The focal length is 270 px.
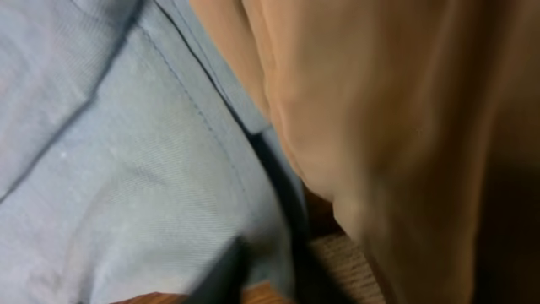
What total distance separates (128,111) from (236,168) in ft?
0.163

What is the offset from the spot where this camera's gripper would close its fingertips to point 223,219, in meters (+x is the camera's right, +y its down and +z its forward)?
(-0.016, -0.010, 0.005)

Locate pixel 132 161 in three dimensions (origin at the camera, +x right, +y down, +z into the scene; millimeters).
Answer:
(-55, 4, 112)

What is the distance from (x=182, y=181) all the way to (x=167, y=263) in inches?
1.58

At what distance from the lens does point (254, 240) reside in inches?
3.81

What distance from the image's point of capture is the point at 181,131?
9.8 centimetres

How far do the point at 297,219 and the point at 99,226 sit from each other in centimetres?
9.9

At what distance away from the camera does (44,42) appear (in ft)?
0.347

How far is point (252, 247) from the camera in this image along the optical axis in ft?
0.318

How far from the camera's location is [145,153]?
0.352ft

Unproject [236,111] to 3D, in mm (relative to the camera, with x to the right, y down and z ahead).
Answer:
(-10, -13, 88)

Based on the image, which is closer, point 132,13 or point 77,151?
point 132,13

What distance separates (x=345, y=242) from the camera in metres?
0.094

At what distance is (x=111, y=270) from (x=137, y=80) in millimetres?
97

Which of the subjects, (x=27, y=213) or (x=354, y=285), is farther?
(x=27, y=213)

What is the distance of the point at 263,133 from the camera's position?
8.7cm

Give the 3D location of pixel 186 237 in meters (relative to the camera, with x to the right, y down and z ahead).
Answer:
(-0.032, 0.035, 0.109)

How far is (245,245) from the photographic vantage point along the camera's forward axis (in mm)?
98

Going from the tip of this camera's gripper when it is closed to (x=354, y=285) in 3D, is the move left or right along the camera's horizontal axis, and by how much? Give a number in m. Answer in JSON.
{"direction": "right", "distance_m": 0.032}

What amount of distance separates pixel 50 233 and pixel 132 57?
12.1 cm

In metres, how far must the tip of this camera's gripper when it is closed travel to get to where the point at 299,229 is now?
0.014

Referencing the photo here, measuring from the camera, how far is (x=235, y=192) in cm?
9.6

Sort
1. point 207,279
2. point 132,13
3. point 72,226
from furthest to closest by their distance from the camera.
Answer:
1. point 72,226
2. point 132,13
3. point 207,279

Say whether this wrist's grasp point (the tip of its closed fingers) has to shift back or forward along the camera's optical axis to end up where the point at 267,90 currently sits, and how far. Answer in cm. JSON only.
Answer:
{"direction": "back", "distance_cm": 3.4}

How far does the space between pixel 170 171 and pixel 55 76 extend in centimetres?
6.2

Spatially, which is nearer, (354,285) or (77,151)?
(354,285)

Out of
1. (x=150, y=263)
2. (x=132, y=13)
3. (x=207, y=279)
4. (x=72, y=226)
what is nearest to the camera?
(x=207, y=279)
